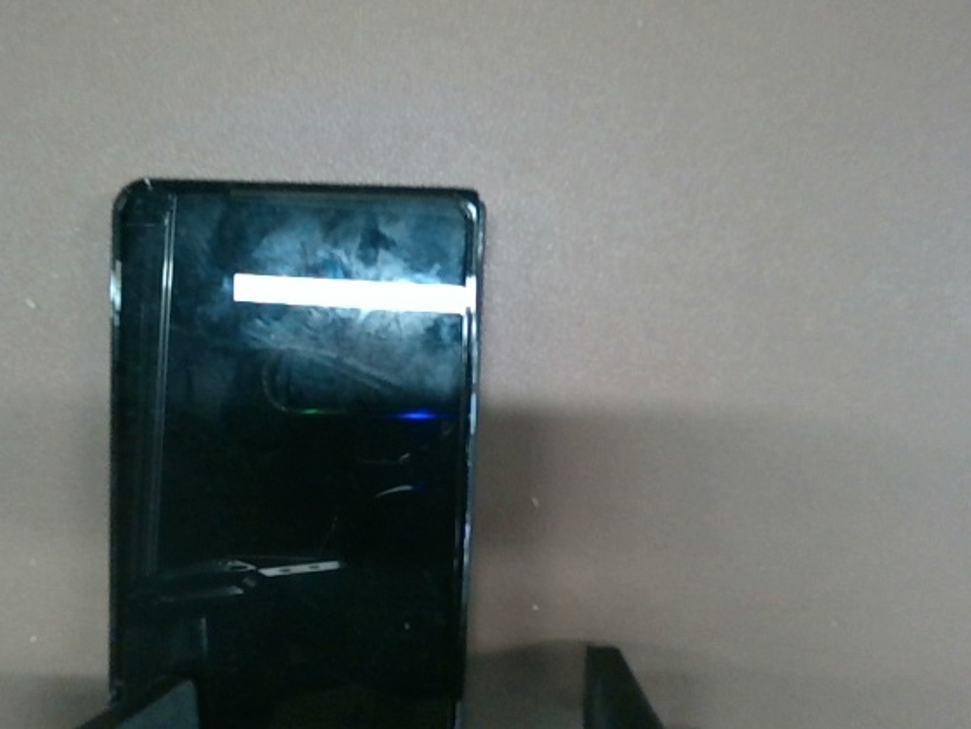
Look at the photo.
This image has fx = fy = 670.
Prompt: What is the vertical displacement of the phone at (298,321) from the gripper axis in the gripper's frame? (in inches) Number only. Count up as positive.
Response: 3.2

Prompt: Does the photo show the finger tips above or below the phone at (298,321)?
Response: Below

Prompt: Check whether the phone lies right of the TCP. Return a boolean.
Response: False

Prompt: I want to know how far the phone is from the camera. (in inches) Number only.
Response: 5.0

